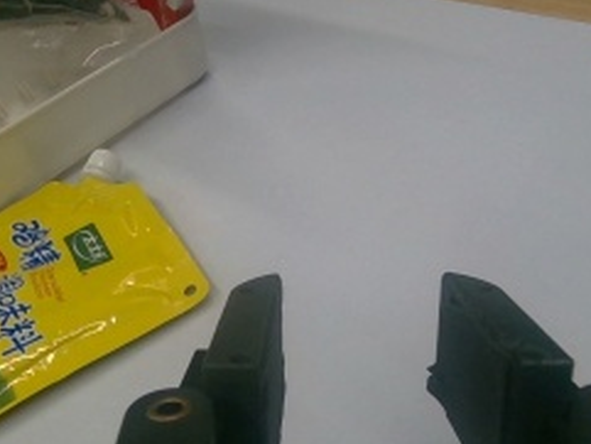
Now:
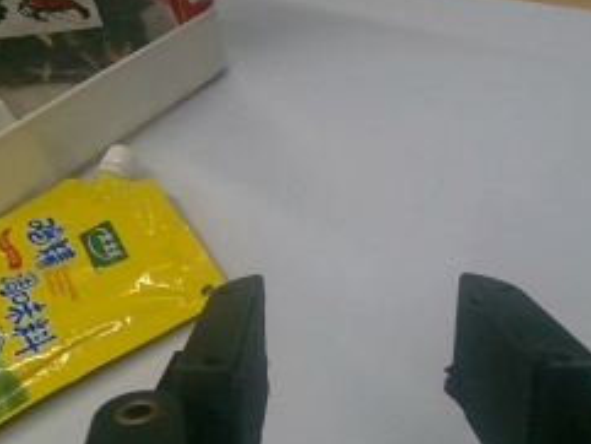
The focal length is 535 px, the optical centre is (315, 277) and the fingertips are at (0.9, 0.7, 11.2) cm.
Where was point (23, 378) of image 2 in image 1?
[9, 378]
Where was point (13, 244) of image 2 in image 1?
out of view
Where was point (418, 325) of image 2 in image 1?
[399, 324]
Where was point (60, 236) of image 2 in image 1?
[44, 239]
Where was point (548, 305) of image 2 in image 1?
[524, 303]
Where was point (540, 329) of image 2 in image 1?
[515, 328]
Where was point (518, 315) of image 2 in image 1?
[495, 314]
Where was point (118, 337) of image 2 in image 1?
[103, 336]
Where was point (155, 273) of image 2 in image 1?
[140, 274]
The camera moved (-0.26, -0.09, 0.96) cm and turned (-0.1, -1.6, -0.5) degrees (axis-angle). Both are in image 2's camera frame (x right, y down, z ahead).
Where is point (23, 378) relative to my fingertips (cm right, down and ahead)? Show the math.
Match in image 1: (9, 378)
Lens distortion: small
Corrected for the turn = (9, 378) rotated by (0.1, 1.6, 0.5) degrees = (28, 373)
Parallax in x = 28 - 23 = 5 px, too small to triangulate
Depth by eye ≈ 24.1 cm
Right of the camera ≈ -13.3 cm
Down from the camera ≈ 4.6 cm
From the fingertips = (right, down, depth) - fingertips = (-13.3, 4.6, 24.1) - (0.9, 0.7, 11.2) = (-14.2, 3.9, 12.9) cm
Between the fingers? no
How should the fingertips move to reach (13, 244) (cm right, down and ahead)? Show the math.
Match in image 1: out of view, so can't triangulate
Depth by eye ≈ 29.9 cm
Right of the camera = (x - centre x) · depth / focal length = (13 - 315) · 29.9 / 535 = -16.9 cm
Down from the camera = (y - centre y) · depth / focal length = (244 - 277) · 29.9 / 535 = -1.8 cm
From the fingertips = (right, down, depth) - fingertips = (-16.9, -1.8, 29.9) - (0.9, 0.7, 11.2) = (-17.8, -2.5, 18.7) cm
Between the fingers? no
